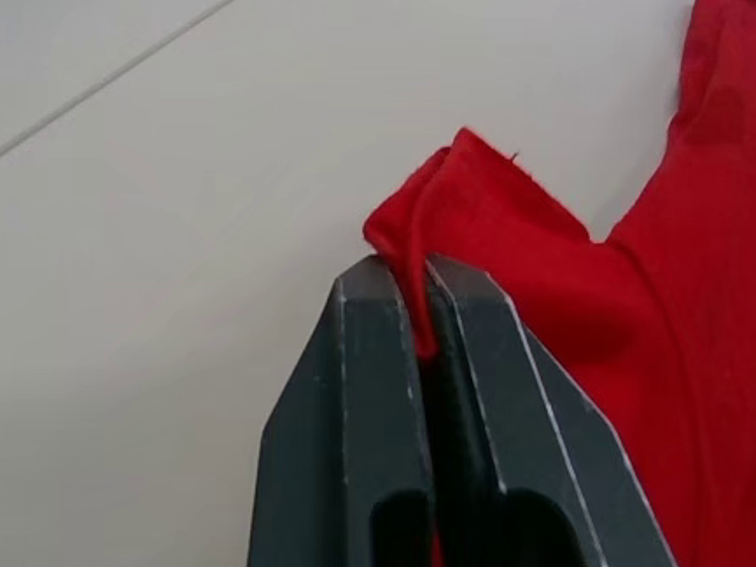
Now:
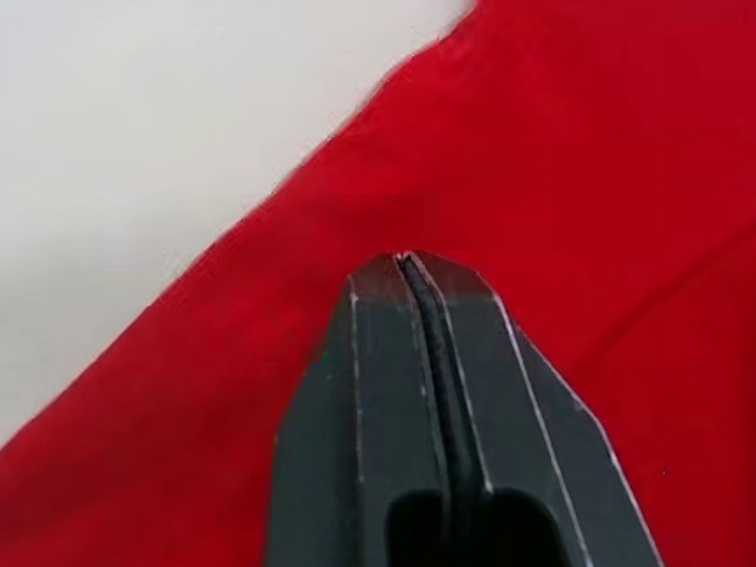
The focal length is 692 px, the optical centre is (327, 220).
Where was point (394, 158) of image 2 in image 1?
hidden
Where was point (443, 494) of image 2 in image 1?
on the gripper
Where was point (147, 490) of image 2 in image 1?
out of view
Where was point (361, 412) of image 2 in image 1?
on the gripper
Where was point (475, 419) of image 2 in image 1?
on the gripper
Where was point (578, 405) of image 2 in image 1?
on the gripper
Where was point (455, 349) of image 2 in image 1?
on the gripper
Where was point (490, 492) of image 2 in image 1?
on the gripper
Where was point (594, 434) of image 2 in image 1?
on the gripper
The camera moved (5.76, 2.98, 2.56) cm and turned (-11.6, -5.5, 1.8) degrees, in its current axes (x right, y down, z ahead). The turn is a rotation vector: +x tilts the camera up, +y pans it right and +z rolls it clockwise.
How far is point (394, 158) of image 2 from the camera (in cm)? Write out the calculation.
Same point in image 1: hidden, so can't triangulate
Estimated depth: about 11.8 cm
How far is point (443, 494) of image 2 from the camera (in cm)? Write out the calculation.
Same point in image 1: it moves with the camera, so can't triangulate
Estimated depth: about 5.6 cm
